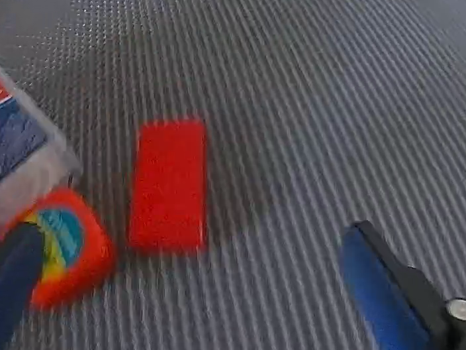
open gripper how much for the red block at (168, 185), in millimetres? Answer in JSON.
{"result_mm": 32}
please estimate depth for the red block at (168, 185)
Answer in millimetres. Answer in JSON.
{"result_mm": 170}
